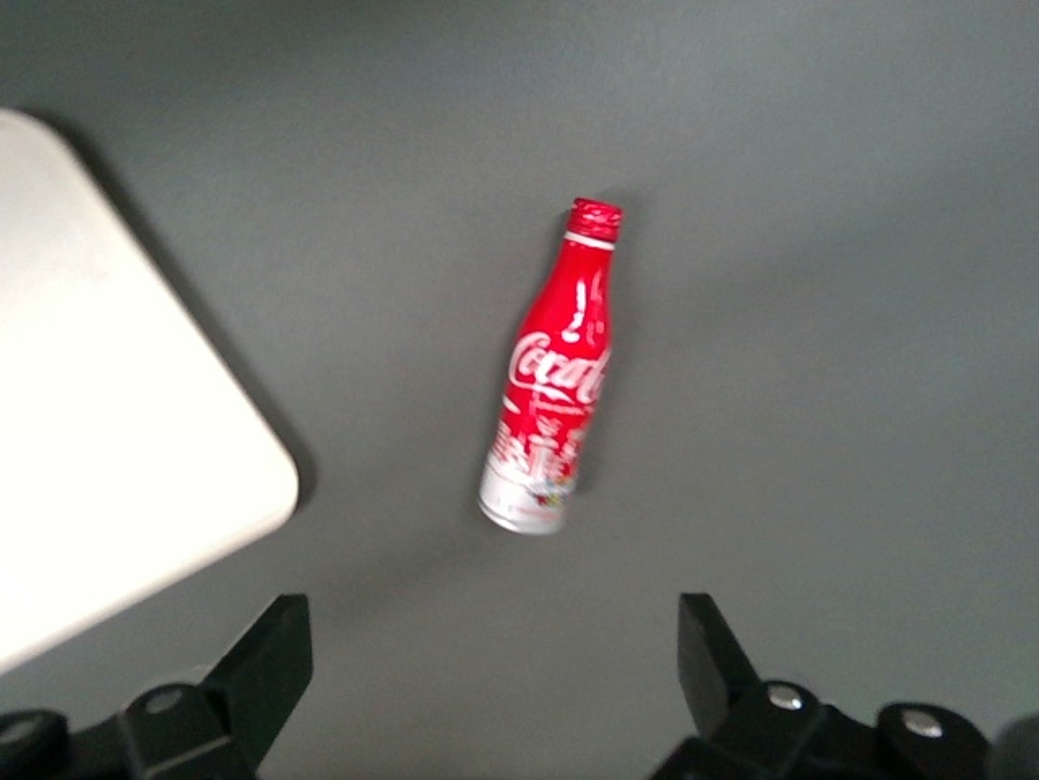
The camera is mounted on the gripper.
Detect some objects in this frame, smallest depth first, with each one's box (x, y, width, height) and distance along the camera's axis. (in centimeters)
1. red coca-cola bottle: [479, 198, 143, 337], 32.6 cm
2. white rectangular board: [0, 110, 297, 563], 38.3 cm

